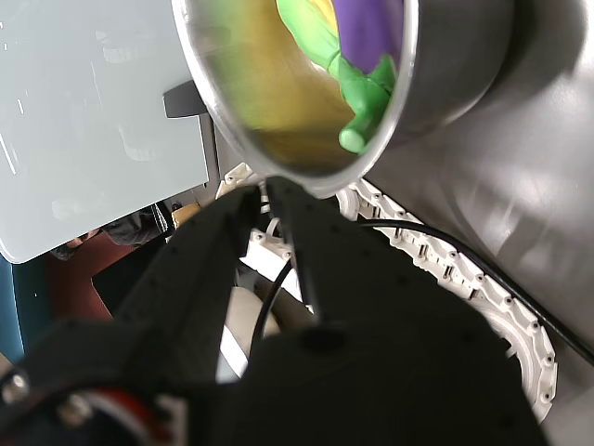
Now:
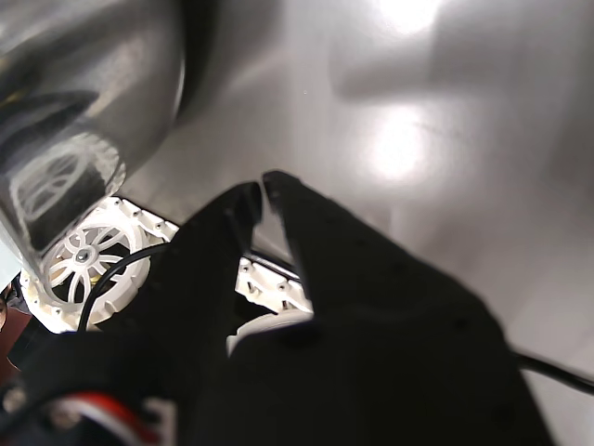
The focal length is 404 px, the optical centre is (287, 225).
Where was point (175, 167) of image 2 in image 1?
[426, 150]
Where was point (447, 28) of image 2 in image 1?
out of view
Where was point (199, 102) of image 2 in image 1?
[482, 105]
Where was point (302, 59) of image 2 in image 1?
[579, 105]
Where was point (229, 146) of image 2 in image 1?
[493, 148]
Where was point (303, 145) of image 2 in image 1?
[556, 166]
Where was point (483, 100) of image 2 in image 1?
out of view
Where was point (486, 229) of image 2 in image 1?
out of view
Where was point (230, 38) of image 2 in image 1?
[533, 69]
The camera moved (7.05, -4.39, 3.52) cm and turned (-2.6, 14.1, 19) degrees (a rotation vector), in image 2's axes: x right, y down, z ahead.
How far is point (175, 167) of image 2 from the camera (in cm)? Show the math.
Match in image 1: (426, 150)
Lens distortion: too large to triangulate
Depth by eye ≈ 21.9 cm
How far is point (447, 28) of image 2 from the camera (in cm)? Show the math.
Match in image 1: out of view, so can't triangulate
Depth by eye ≈ 8.9 cm
